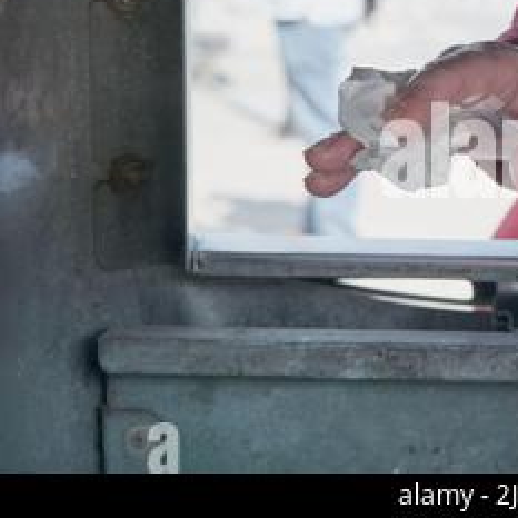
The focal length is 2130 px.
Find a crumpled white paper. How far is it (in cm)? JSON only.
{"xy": [385, 145], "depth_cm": 119.0}
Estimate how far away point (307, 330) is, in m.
1.265
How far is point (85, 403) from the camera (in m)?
1.260
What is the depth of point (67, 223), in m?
1.248
